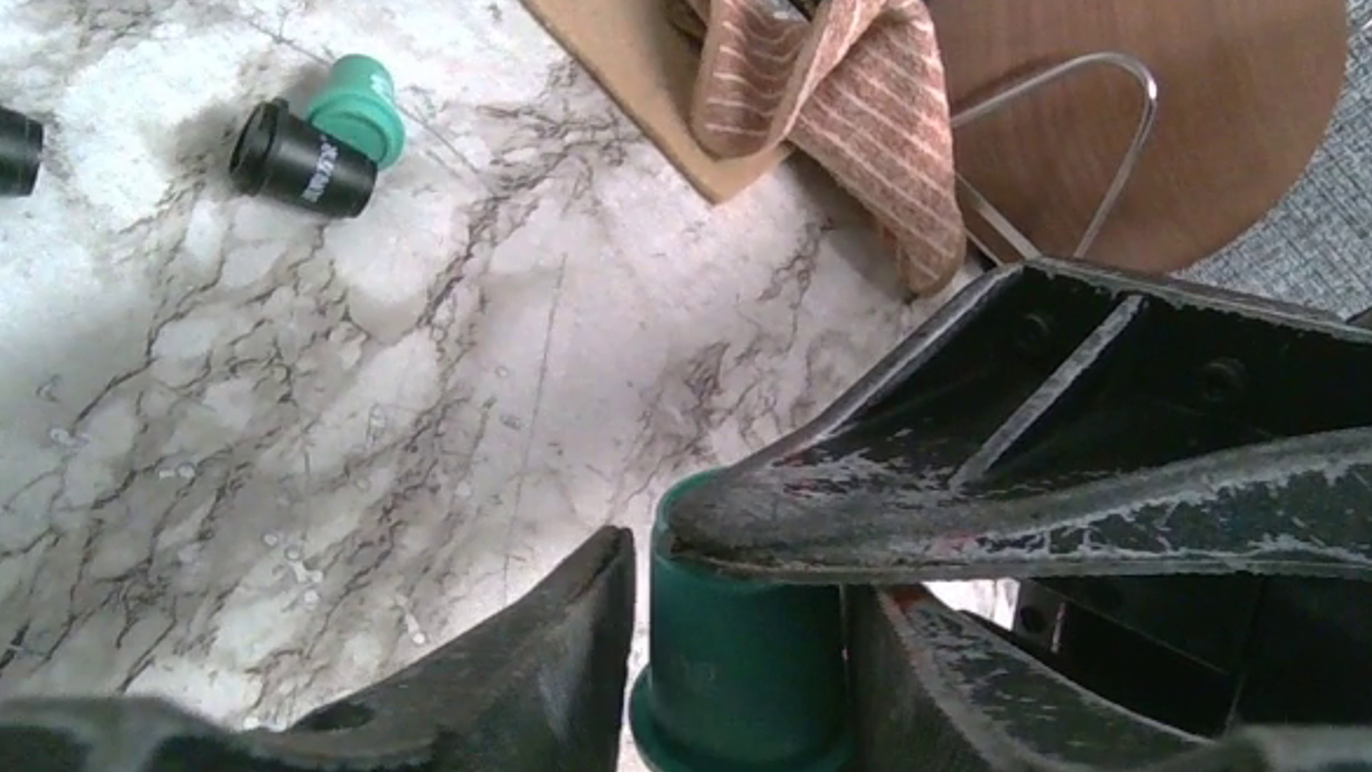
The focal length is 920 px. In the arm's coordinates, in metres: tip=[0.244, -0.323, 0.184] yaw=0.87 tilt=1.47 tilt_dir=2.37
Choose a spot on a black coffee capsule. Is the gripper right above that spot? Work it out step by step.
Black coffee capsule: at (289, 163)
Where the gripper would land: (706, 547)
Error right in the picture ≈ -0.083 m
Error up in the picture ≈ 0.189 m
Picture right, in the arm's axes = (cos(yaw), sin(yaw)) = (cos(0.87), sin(0.87)) = (0.645, 0.764)
Picture up, in the arm's axes = (-sin(yaw), cos(yaw)) = (-0.764, 0.645)
Move = error right · picture right + error up · picture up = -0.083 · (0.645, 0.764) + 0.189 · (-0.764, 0.645) = (-0.198, 0.058) m
Target = tip + move = (0.244, -0.323) + (-0.198, 0.058) = (0.046, -0.265) m
Distance to move = √((-0.198)² + 0.058²) = 0.206 m
Lined up (within 0.02 m)? 0.206 ≥ 0.02, so no
